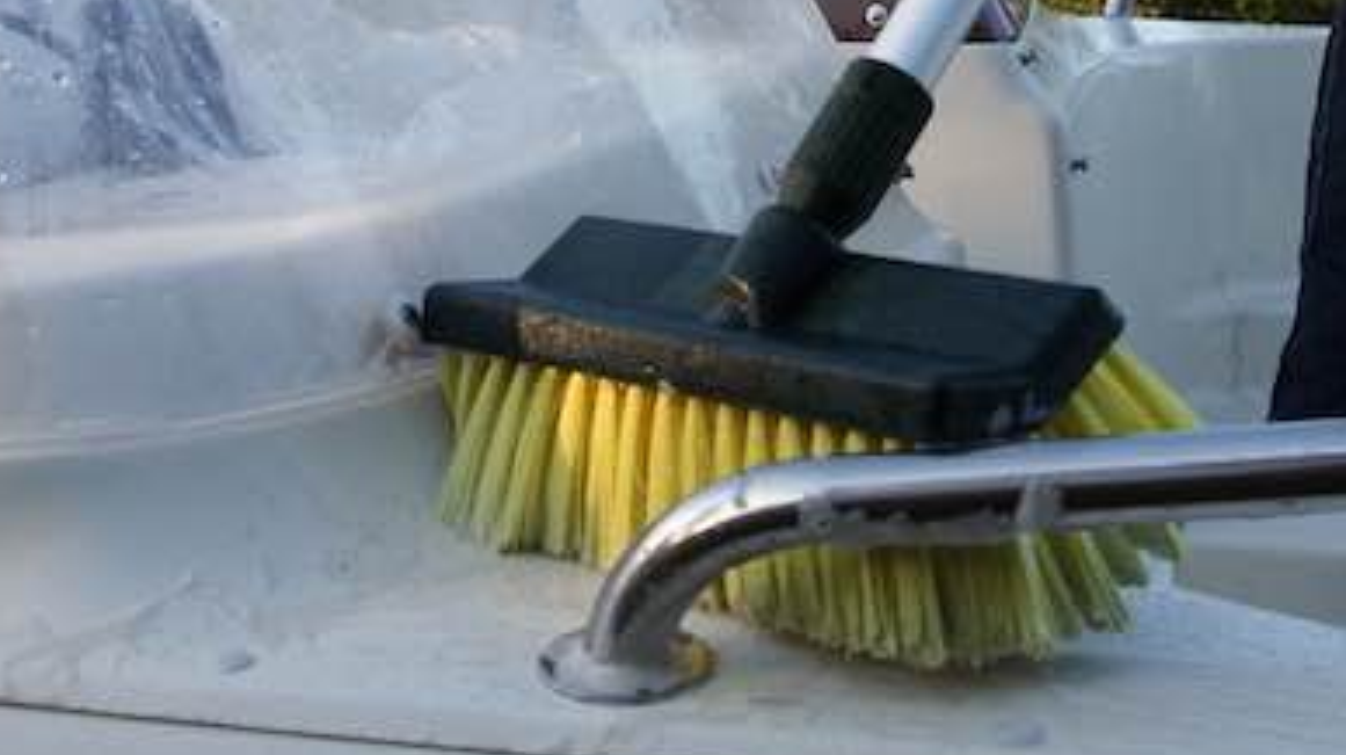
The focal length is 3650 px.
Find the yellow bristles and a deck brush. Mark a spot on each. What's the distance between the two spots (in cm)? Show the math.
Yellow bristles: pixel (812, 596), depth ≈ 131.5 cm
Deck brush: pixel (826, 314), depth ≈ 133.5 cm
Offset across the image ≈ 9.9 cm
Depth offset = 133.5 − 131.5 = 2.0 cm
Total distance = √(offset across the image² + depth offset²) = √(9.9² + 2.0²) = 10.1 cm
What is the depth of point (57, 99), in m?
1.455
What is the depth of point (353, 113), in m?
1.545
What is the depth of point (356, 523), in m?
1.408
